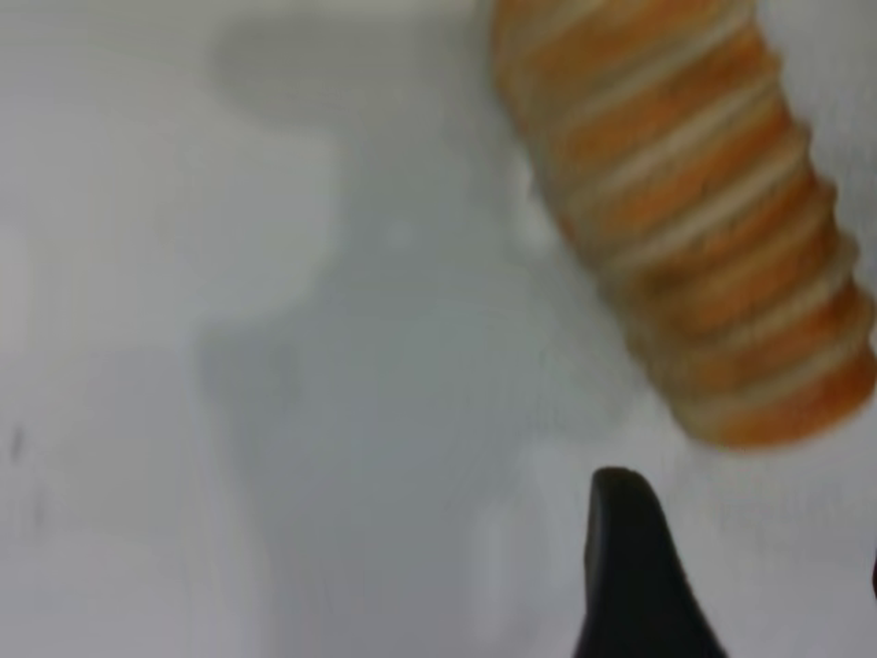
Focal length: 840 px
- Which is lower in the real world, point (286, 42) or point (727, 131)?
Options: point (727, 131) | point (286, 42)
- point (286, 42)
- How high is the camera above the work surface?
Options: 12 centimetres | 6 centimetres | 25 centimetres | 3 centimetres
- 25 centimetres
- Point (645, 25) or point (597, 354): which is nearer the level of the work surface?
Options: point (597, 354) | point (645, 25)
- point (597, 354)
